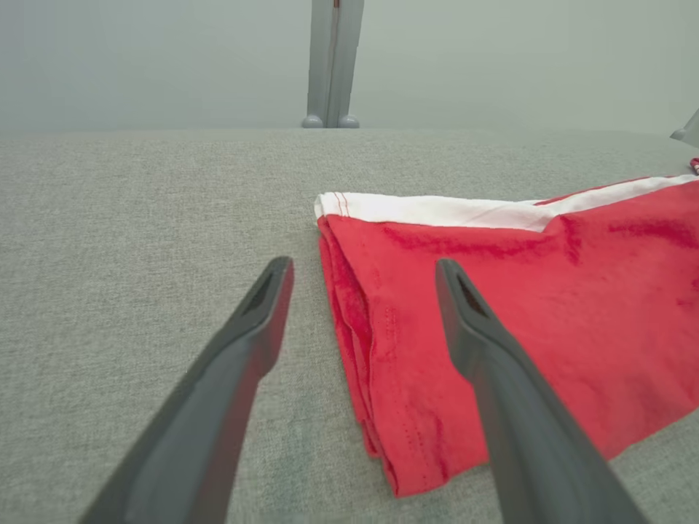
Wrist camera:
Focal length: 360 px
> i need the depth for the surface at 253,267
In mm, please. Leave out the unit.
210
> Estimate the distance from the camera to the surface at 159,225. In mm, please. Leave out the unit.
223
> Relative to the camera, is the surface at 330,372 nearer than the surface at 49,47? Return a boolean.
True
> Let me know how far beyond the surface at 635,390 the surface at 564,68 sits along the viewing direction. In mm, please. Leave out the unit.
530
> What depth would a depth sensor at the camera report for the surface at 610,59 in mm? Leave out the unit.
701
